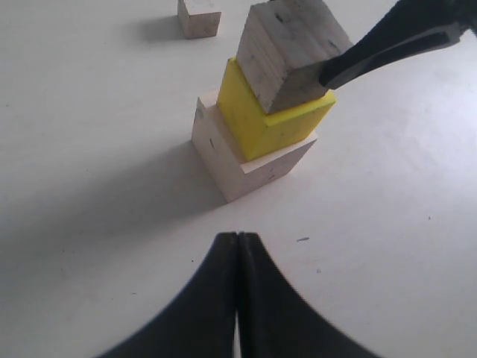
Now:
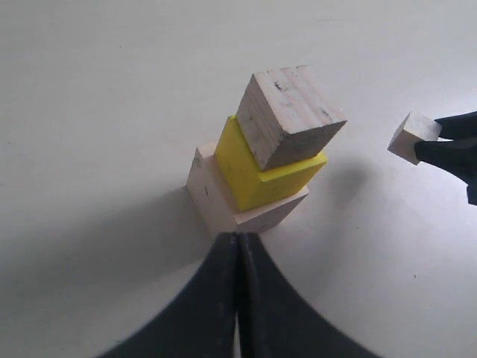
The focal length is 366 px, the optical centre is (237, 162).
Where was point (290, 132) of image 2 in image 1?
[294, 67]
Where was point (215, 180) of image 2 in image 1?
[219, 130]
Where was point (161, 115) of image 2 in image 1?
[160, 68]
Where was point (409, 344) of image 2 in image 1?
[424, 284]
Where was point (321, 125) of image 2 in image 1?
[328, 58]
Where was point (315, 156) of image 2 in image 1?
[323, 96]
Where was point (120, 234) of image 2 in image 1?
[128, 191]
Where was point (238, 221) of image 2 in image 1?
[245, 171]
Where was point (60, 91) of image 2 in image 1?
[53, 48]
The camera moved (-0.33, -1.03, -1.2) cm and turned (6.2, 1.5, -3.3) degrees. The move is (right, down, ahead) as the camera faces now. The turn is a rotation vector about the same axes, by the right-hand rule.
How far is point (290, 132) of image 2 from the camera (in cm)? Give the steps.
In image 1: (294, 67)
Lens distortion: small
Without the rotation = (294, 67) rotated by (-6.2, -1.5, 3.3) degrees = (287, 112)
Disparity in y = 112 − 132 = -20 px
Pixels from centre = 112 − 162 = -50 px
Depth = (focal length × move down − pixels from centre × move ahead) / disparity = (366 × (-1.03) − (-50) × (-1.2)) / (-20) = (-376.98 − 60) / (-20) = -436.98 / (-20) = 21.8 cm
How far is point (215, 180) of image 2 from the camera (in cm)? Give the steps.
In image 1: (219, 130)
Lens distortion: small
Without the rotation = (219, 130) rotated by (-6.2, -1.5, 3.3) degrees = (210, 168)
Disparity in y = 168 − 180 = -12 px
Pixels from centre = 168 − 162 = 6 px
Depth = (focal length × move down − pixels from centre × move ahead) / disparity = (366 × (-1.03) − 6 × (-1.2)) / (-12) = (-376.98 − (-7.2)) / (-12) = -369.78 / (-12) = 30.8 cm
